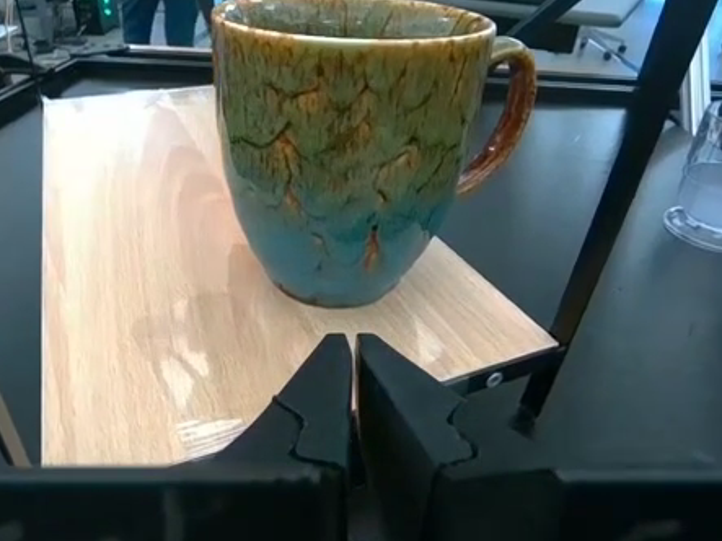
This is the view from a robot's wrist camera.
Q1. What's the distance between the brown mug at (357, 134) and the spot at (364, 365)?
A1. Close to 10.1 cm.

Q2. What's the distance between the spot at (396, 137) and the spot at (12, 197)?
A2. Close to 36.9 cm.

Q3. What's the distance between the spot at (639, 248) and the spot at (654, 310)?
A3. Close to 7.8 cm.

